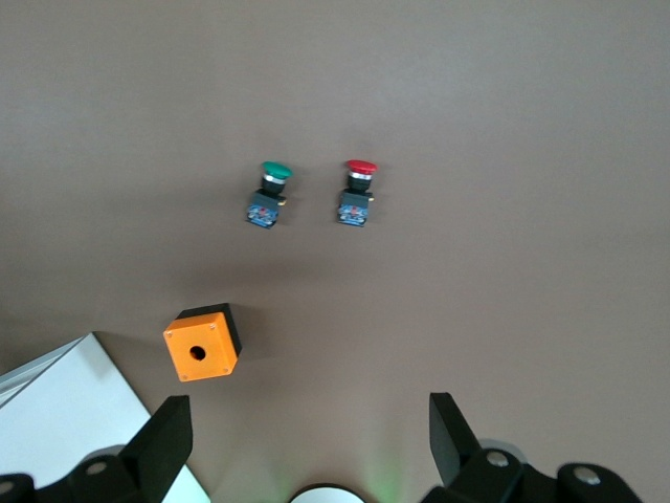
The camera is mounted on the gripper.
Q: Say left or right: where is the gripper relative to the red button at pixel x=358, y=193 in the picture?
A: left
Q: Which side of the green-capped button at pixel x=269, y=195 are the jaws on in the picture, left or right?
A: right
